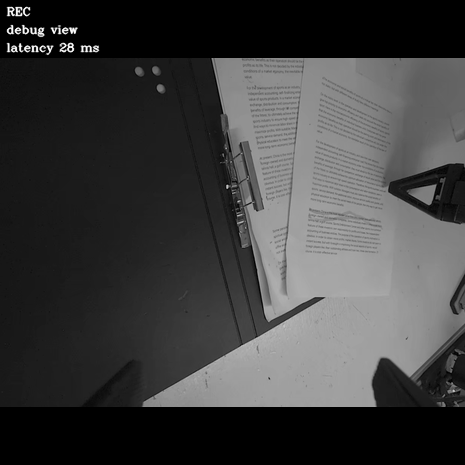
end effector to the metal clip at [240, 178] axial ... 21.8 centimetres.
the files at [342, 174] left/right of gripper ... Right.
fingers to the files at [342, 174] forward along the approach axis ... 29.5 centimetres.
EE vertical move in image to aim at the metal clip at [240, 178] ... Up.
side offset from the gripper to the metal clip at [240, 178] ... Left 1.2 centimetres.
